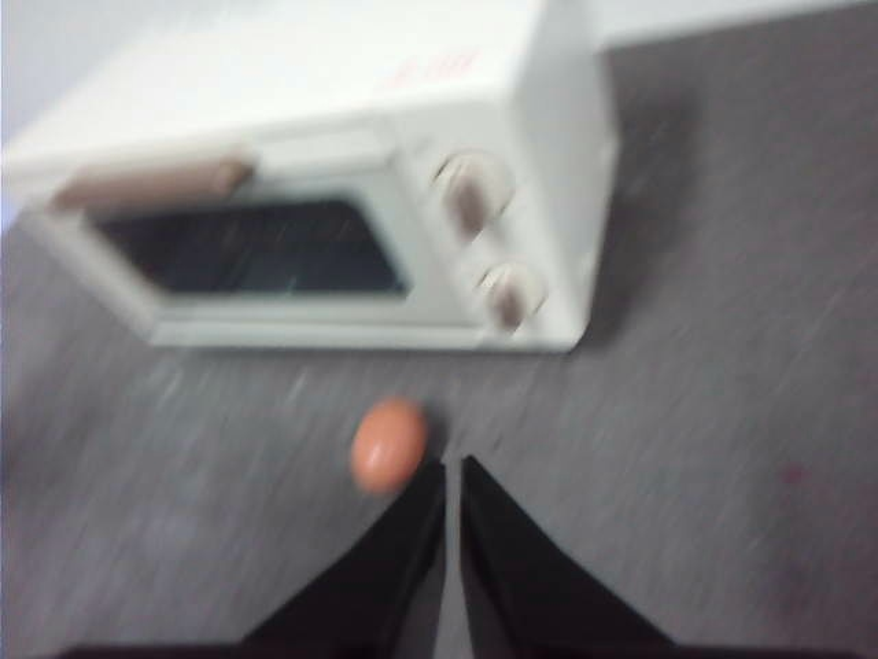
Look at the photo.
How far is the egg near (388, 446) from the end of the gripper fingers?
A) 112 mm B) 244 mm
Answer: B
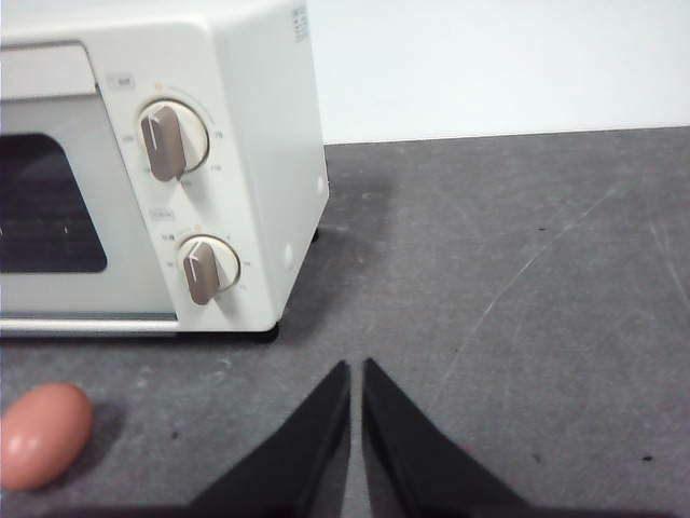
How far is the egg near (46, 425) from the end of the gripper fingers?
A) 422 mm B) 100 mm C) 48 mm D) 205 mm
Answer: D
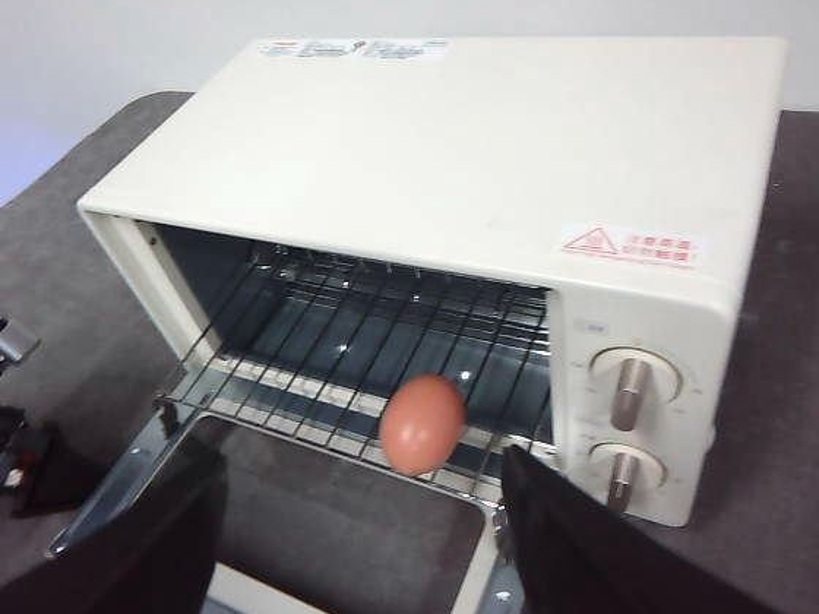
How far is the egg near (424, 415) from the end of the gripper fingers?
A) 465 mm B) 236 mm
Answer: B
